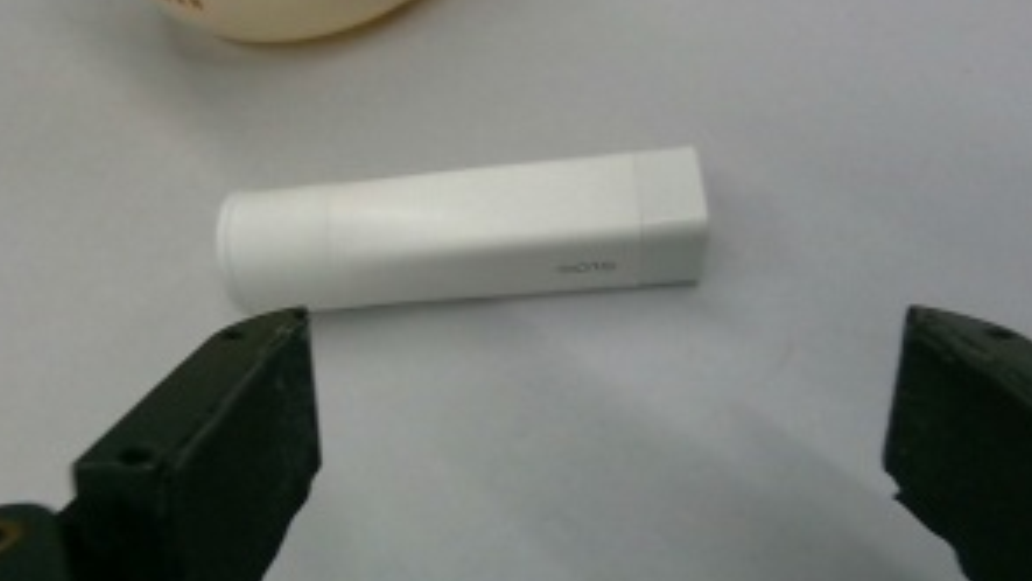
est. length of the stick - 87 mm
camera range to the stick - 134 mm
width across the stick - 23 mm
